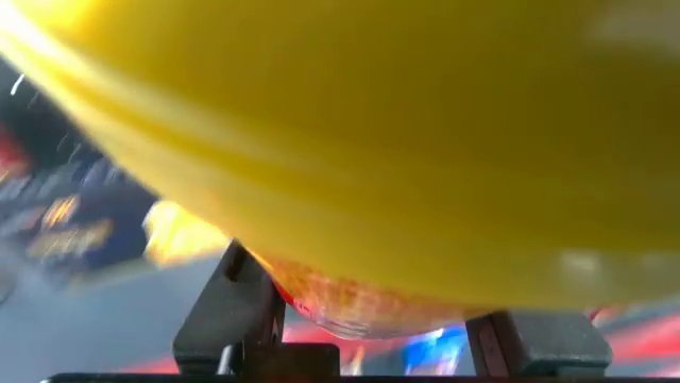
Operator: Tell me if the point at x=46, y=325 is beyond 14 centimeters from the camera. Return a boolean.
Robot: True
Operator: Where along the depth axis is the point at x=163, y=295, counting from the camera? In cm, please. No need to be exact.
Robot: 31 centimeters
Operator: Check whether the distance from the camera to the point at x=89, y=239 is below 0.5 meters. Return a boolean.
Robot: True
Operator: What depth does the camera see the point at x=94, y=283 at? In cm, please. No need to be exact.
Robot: 31 centimeters
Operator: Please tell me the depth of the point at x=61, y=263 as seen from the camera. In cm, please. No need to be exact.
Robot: 30 centimeters
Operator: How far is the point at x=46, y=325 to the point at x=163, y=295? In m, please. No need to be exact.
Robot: 0.09 meters
